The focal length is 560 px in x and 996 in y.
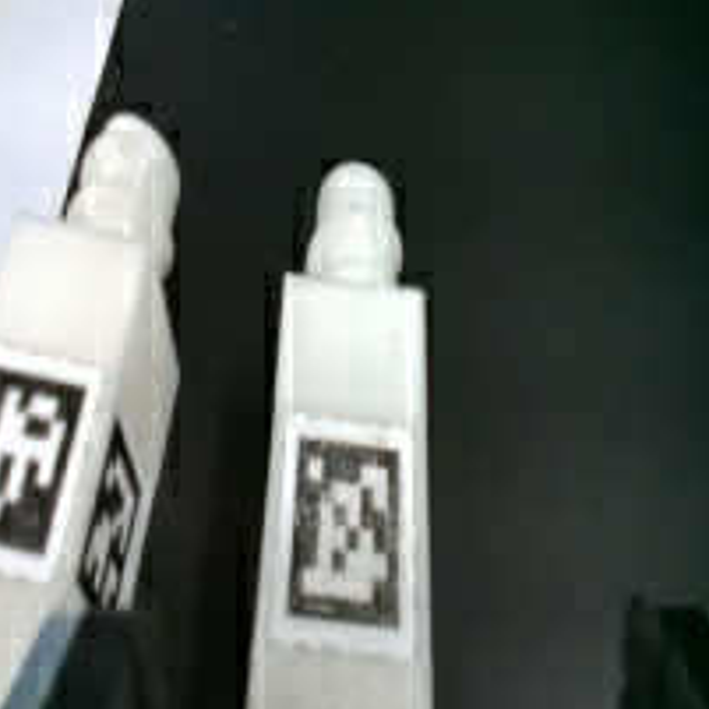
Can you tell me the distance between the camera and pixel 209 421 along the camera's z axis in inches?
5.59

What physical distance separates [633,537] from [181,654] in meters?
0.109

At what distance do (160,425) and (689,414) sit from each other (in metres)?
0.139

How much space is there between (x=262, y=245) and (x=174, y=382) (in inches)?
1.41

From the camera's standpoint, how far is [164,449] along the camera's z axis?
0.138m

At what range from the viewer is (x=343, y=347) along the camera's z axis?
11.2 centimetres

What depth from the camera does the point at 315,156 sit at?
0.174 metres

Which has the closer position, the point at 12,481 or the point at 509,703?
the point at 12,481

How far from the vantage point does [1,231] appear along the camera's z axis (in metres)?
0.157

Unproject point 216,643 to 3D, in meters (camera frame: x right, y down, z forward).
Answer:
(-0.031, 0.036, 0.124)

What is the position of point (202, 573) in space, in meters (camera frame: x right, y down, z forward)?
(-0.035, 0.028, 0.129)

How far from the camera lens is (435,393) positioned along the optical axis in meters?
0.149

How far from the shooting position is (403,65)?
0.191 m

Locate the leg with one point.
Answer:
(350,492)

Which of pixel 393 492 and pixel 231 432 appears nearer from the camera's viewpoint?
pixel 393 492

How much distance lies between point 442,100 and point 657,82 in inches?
3.07

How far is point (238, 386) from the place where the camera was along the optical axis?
14.6 cm

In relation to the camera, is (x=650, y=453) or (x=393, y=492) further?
(x=650, y=453)
